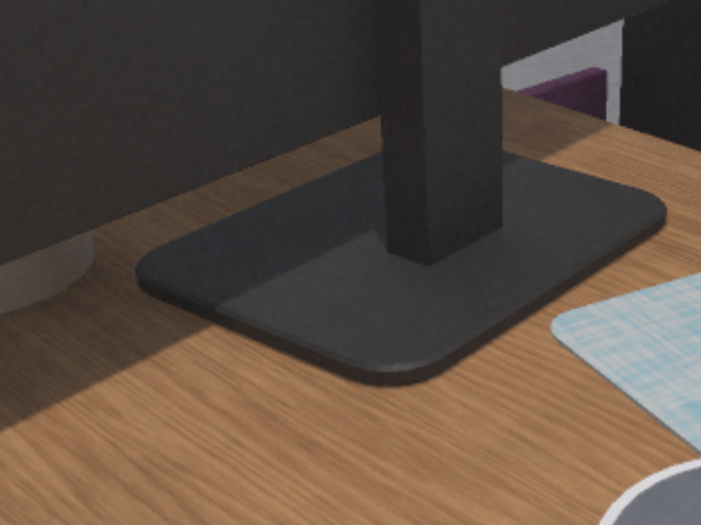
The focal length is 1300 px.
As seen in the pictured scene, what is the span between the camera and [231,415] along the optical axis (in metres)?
0.51

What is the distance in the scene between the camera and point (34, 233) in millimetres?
465

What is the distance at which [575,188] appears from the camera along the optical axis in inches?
26.06

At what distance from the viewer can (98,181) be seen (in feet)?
1.57

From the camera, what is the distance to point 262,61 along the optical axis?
0.52 m

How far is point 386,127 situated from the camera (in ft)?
1.89

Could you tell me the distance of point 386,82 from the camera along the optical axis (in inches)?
22.25

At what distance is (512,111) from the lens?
2.625 ft
